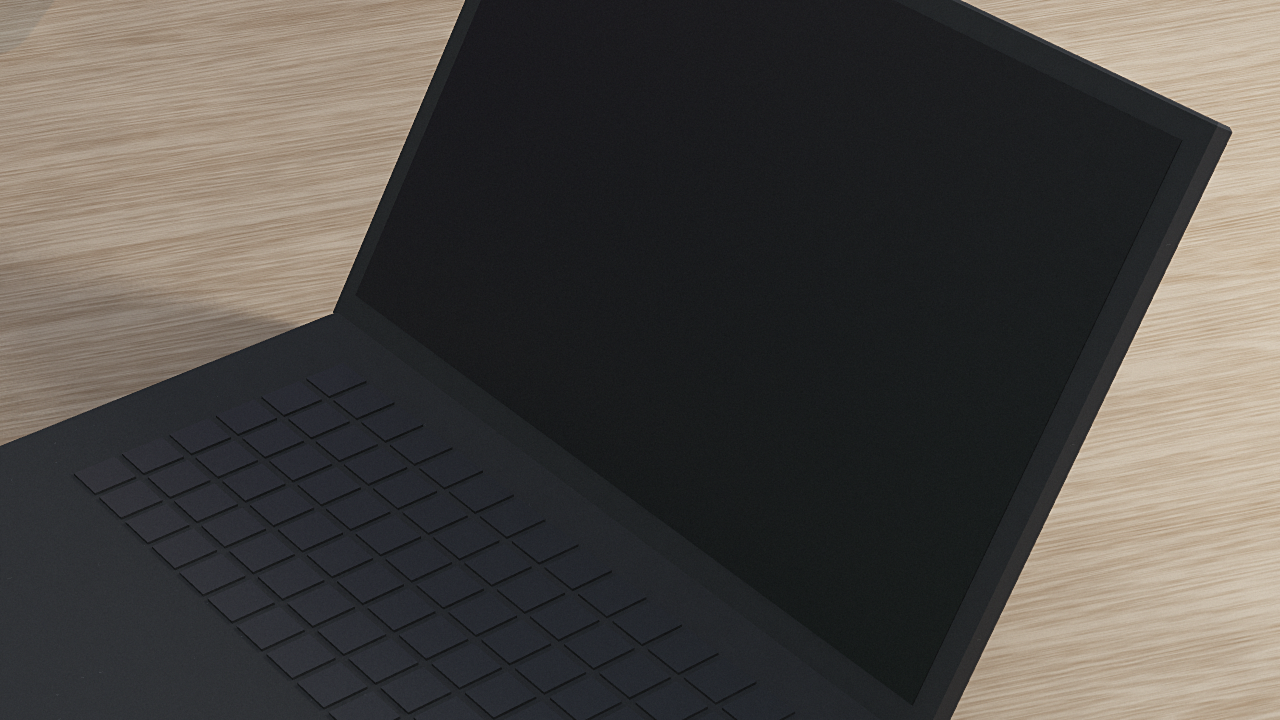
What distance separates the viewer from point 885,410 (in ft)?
2.95

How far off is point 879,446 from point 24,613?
28.6 centimetres

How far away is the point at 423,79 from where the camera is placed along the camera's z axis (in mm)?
1291

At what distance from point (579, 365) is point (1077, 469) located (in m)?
0.18

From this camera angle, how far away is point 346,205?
1.20 metres

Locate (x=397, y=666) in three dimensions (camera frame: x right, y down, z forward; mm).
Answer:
(-77, 97, 912)

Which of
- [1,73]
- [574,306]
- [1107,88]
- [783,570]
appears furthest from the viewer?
[1,73]

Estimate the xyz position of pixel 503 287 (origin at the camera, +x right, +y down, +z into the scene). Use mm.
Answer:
(-49, -26, 1035)

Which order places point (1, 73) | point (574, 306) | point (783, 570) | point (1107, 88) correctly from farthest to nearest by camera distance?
point (1, 73)
point (574, 306)
point (783, 570)
point (1107, 88)

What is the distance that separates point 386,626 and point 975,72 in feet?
0.85

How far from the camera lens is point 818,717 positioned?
34.78 inches

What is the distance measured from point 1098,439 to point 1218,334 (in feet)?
0.28

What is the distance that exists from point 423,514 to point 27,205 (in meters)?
0.31

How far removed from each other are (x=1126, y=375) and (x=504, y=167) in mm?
240

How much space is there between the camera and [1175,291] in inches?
43.66

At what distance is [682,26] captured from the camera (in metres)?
0.99

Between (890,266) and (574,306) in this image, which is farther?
(574,306)

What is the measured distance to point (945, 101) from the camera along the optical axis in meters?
0.91

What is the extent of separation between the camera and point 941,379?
2.910ft

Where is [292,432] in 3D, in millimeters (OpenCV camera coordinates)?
(-124, 26, 1029)

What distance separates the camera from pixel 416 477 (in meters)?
1.00

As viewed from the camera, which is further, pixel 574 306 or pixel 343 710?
pixel 574 306
